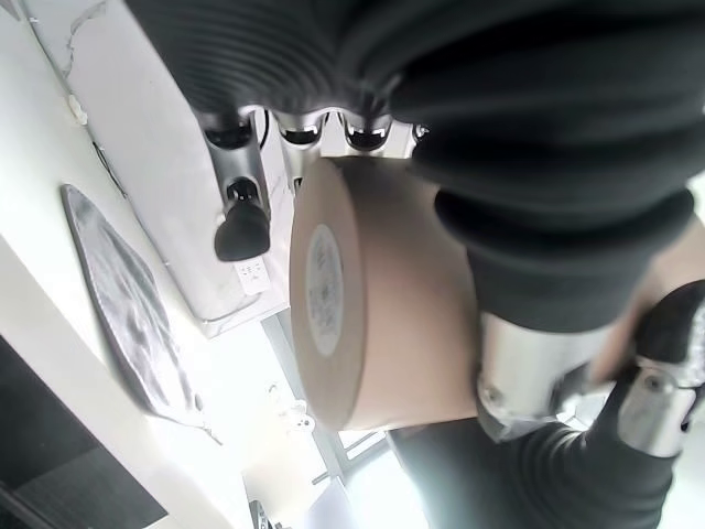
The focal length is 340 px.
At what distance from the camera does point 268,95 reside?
0.081 m

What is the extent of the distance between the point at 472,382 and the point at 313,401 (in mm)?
52

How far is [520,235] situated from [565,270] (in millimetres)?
11

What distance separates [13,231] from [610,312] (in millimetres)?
339

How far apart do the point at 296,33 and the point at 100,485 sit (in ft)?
1.501

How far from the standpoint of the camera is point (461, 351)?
8.8 cm

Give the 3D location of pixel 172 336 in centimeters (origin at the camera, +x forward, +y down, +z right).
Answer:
(49.9, 8.0, -27.1)

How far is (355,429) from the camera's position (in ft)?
0.311

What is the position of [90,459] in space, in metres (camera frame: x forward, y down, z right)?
(0.324, 0.170, -0.255)

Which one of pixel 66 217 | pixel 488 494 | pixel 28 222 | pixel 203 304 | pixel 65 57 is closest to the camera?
pixel 488 494

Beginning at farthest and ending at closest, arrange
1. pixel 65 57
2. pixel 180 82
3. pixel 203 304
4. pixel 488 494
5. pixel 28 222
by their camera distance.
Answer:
pixel 203 304, pixel 65 57, pixel 28 222, pixel 488 494, pixel 180 82

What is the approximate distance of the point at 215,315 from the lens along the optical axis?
0.874m

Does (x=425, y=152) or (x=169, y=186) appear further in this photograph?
(x=169, y=186)

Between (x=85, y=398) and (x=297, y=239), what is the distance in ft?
0.913

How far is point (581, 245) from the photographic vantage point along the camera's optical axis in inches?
2.31

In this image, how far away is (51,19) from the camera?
1.865 ft

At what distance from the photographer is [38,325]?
25.0cm

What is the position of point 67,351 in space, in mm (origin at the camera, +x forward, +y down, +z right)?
(264, 54, -225)

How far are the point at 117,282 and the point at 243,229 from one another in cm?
35.2

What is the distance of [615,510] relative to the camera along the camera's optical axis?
0.102 meters

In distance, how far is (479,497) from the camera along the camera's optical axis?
125 mm

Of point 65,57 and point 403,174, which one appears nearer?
point 403,174
